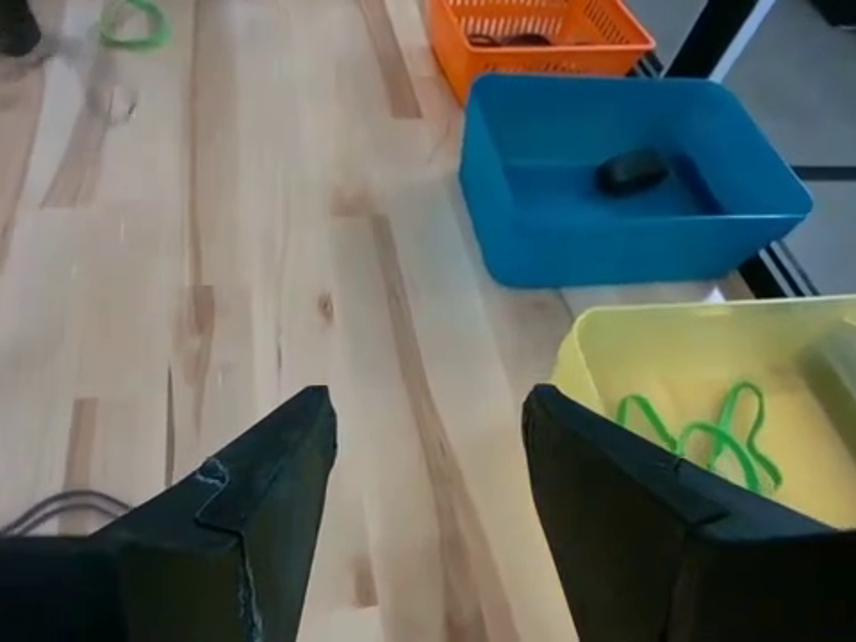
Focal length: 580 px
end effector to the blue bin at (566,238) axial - 20.5 centimeters
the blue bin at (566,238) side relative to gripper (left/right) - right
